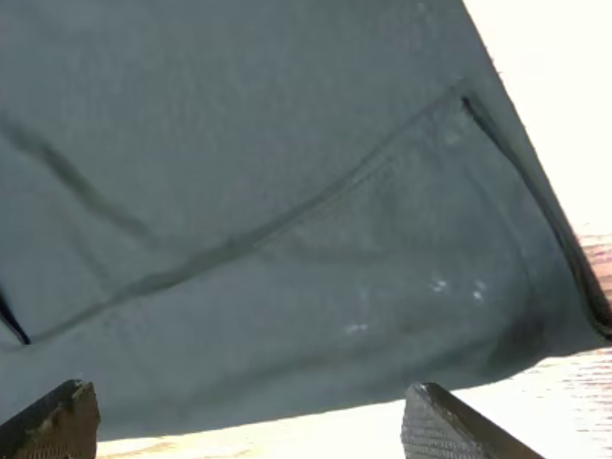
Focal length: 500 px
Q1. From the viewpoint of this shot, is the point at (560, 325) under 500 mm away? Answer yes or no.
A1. yes

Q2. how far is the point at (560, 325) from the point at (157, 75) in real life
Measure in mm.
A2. roughly 247 mm

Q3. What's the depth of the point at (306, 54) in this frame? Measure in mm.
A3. Somewhere near 245 mm.

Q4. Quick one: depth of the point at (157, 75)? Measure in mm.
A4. Approximately 293 mm.

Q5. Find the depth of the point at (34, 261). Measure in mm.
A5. Its depth is about 377 mm.

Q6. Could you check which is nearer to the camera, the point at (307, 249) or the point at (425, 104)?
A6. The point at (425, 104) sits closer.

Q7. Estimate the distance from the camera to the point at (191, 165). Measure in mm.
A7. Around 289 mm.

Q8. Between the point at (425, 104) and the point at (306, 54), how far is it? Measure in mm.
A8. They're about 65 mm apart.

